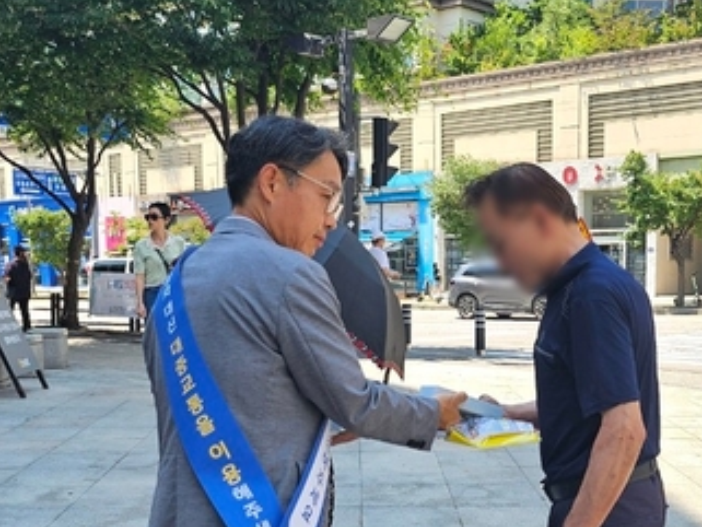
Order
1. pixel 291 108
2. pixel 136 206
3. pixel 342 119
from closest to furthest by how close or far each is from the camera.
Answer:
pixel 342 119
pixel 291 108
pixel 136 206

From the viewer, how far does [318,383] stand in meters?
2.20

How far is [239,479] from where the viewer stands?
7.04 ft

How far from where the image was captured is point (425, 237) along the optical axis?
44.2 metres

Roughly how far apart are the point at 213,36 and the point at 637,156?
1876cm

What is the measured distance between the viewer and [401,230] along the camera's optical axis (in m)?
45.0

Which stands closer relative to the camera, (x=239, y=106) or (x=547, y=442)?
(x=547, y=442)

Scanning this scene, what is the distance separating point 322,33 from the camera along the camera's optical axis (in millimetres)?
16613

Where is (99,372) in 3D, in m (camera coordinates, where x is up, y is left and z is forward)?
(-1.54, 3.44, 14.88)

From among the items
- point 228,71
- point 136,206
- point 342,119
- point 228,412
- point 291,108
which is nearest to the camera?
point 228,412

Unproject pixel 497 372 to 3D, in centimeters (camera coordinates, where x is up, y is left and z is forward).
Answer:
(-158, -212, 1488)

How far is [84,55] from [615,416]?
1540 centimetres

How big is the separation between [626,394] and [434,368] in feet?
43.7

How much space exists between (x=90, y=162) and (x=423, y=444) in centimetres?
2085

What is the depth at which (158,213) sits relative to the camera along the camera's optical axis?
1188 centimetres

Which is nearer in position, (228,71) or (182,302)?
(182,302)

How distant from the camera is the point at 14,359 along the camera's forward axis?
1275 centimetres

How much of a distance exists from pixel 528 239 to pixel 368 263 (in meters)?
0.59

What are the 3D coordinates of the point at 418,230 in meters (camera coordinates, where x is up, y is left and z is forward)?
(1.36, -2.91, 44.52)

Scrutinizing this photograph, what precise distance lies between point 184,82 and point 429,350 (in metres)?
6.35

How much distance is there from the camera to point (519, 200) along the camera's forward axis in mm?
2482

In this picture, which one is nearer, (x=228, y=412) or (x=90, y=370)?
(x=228, y=412)

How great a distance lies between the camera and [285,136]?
238cm
